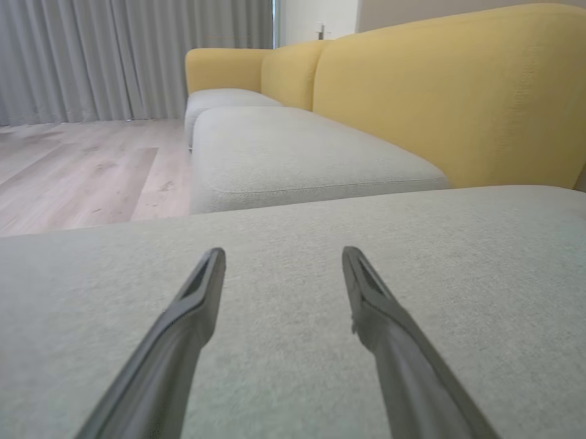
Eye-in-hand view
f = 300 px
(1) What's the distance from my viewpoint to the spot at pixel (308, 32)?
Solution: approx. 230.8 cm
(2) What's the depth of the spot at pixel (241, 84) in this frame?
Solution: approx. 256.2 cm
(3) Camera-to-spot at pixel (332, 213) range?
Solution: approx. 35.9 cm
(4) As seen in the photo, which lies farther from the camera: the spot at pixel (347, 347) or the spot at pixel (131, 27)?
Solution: the spot at pixel (131, 27)
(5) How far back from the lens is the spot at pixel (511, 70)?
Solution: approx. 59.2 cm
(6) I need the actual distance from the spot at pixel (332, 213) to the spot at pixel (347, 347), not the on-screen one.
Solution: approx. 20.1 cm
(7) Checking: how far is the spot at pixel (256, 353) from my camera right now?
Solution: approx. 16.9 cm
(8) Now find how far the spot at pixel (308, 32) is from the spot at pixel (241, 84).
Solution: approx. 67.2 cm
